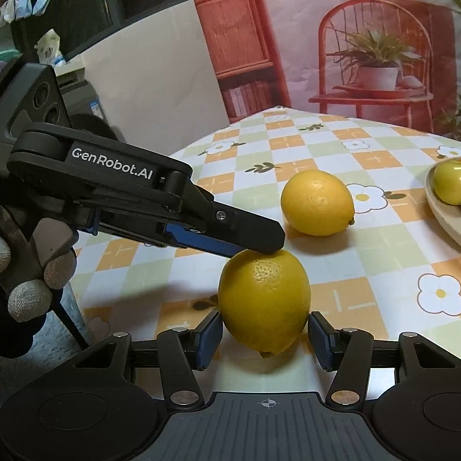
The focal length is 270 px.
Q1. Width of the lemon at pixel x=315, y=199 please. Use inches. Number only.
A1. 2.3

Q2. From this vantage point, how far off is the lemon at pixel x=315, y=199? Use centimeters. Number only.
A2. 20.3

